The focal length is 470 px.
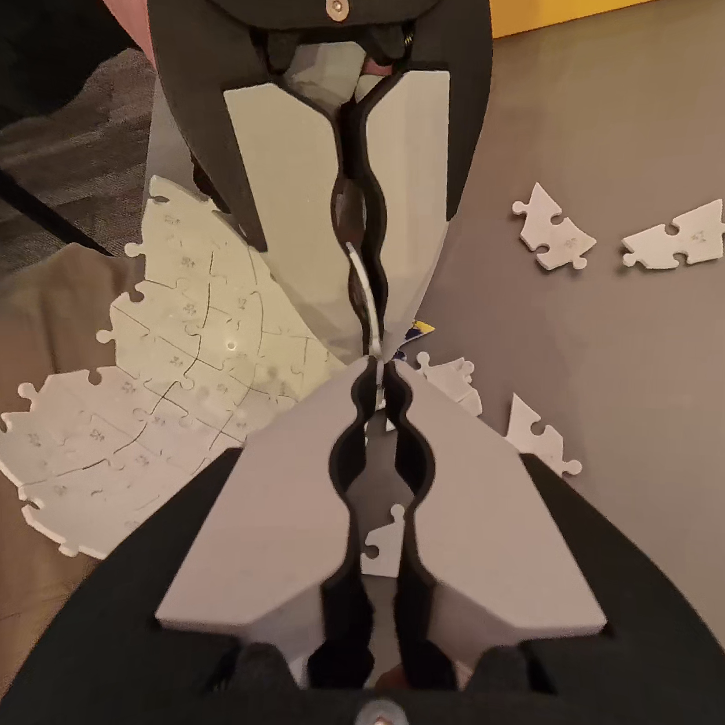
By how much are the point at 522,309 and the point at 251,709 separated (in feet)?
0.618

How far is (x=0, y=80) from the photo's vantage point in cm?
21.6

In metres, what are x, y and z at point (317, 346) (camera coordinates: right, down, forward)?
(-0.019, -0.005, 0.202)

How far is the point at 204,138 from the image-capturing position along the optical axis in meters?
0.130

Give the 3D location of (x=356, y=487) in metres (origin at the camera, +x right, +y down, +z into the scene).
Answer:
(-0.002, 0.055, 0.197)

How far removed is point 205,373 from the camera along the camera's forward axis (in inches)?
8.14

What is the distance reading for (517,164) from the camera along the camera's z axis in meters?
0.234

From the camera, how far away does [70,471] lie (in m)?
0.166

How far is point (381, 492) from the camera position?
19.3 cm

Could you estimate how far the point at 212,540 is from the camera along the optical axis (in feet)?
0.242

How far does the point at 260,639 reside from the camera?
0.060 meters

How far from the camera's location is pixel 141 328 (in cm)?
20.4

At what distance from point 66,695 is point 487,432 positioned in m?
0.081

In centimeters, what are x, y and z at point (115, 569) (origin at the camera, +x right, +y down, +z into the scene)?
(-3.7, 3.2, 7.0)
